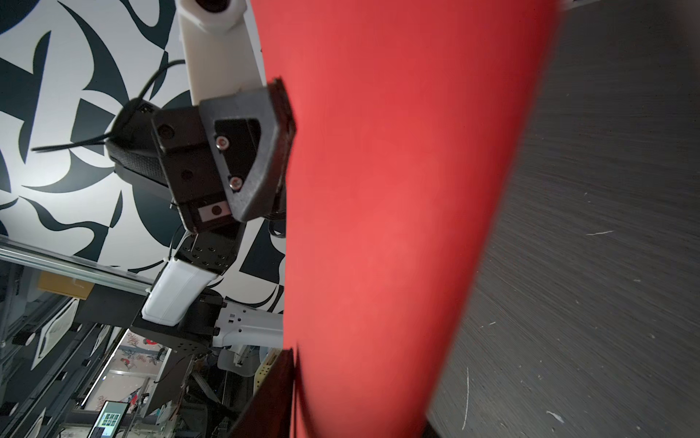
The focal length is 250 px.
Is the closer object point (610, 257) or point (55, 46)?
point (610, 257)

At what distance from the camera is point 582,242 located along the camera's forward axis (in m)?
0.320

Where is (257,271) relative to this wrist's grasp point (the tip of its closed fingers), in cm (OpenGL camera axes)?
(-25.2, -9.8, -68.1)

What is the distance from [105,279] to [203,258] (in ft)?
1.907

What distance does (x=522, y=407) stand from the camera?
315 millimetres

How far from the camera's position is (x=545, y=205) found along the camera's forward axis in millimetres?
373

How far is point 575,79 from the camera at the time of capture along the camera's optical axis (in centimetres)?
40.1

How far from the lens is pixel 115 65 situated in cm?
49.7

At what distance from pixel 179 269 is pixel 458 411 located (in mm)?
445

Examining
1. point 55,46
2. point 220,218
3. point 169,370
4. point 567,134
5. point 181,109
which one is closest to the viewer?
point 181,109

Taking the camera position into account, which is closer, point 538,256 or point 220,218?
point 220,218

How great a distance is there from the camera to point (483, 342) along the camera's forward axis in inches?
15.04

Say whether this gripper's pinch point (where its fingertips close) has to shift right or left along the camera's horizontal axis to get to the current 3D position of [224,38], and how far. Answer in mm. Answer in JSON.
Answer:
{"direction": "left", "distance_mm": 68}

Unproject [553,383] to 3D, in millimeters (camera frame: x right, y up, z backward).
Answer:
(265, -184, -299)

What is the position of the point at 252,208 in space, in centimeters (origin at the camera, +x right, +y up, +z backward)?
(-4.8, 0.7, -13.8)

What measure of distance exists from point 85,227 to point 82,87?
0.994ft

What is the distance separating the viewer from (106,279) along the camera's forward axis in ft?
2.074

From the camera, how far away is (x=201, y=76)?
150 millimetres

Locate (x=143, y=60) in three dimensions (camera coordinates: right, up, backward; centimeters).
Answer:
(-40.0, 31.0, -50.6)

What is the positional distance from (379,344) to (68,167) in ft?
2.584

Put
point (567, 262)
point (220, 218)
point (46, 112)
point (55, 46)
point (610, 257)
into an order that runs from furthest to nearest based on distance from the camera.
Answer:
point (46, 112), point (55, 46), point (567, 262), point (610, 257), point (220, 218)

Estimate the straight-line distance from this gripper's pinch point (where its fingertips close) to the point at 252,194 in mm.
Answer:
85

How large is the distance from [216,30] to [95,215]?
69.0 centimetres

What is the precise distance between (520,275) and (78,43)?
879mm

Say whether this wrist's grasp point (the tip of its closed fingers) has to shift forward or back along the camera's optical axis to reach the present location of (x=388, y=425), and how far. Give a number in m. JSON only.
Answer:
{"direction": "back", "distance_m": 0.035}

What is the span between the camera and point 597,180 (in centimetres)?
33.0
